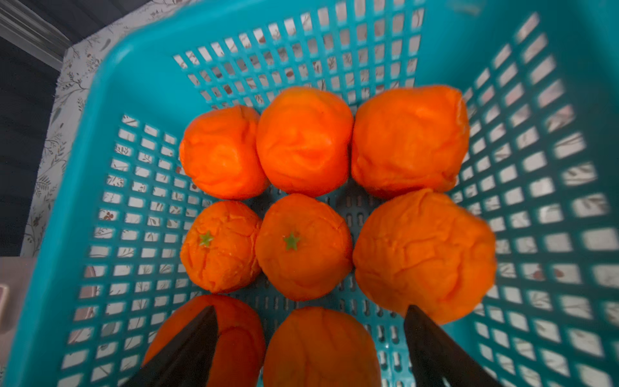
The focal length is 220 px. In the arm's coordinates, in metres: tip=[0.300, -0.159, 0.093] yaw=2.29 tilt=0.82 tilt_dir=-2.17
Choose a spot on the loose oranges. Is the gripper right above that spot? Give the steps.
Loose oranges: at (302, 140)
Spot straight below the gripper: (325, 303)
Error right in the picture: about -0.006 m
Error up in the picture: about 0.086 m
Picture right, in the arm's axes = (cos(yaw), sin(yaw)) = (cos(2.29), sin(2.29)) = (-0.659, 0.752)
Picture up, in the arm's axes = (-sin(yaw), cos(yaw)) = (-0.752, -0.659)
Move = error right * picture right + error up * picture up = -0.006 * (-0.659, 0.752) + 0.086 * (-0.752, -0.659) = (-0.061, -0.061) m
Goal = tip + move = (0.300, -0.159) + (-0.061, -0.061) = (0.239, -0.220) m
Length of the move = sqrt((-0.061)^2 + (-0.061)^2) = 0.086 m
Lined up (within 0.02 m)? 0.086 >= 0.02, so no
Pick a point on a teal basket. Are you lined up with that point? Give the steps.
Teal basket: at (133, 66)
Spot straight below the gripper: (325, 303)
Error right in the picture: about -0.112 m
Error up in the picture: about 0.136 m
Picture right, in the arm's axes = (cos(yaw), sin(yaw)) = (cos(2.29), sin(2.29)) = (-0.659, 0.752)
Picture up, in the arm's axes = (-sin(yaw), cos(yaw)) = (-0.752, -0.659)
Move = error right * picture right + error up * picture up = -0.112 * (-0.659, 0.752) + 0.136 * (-0.752, -0.659) = (-0.028, -0.174) m
Goal = tip + move = (0.300, -0.159) + (-0.028, -0.174) = (0.272, -0.333) m
Length of the move = sqrt((-0.028)^2 + (-0.174)^2) = 0.176 m
Lined up (within 0.02 m)? 0.176 >= 0.02, so no
